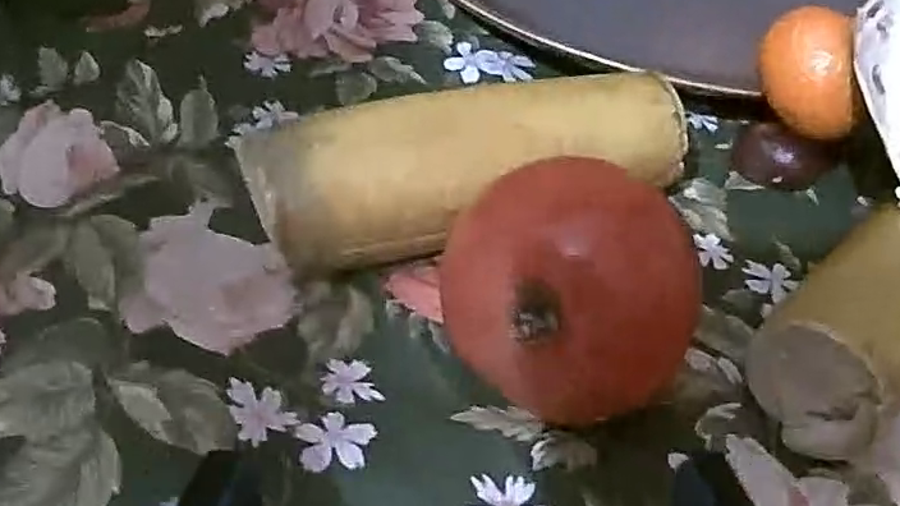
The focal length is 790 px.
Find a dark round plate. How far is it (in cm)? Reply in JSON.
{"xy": [632, 1], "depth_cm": 27.6}
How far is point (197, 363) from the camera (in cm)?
14.7
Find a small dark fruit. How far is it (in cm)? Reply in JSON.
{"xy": [781, 153], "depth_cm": 20.9}
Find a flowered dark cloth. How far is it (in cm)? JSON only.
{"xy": [58, 205], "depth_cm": 18.2}
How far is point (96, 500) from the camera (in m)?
0.119
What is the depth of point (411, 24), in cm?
25.6
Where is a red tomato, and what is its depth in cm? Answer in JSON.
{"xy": [570, 288], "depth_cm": 12.9}
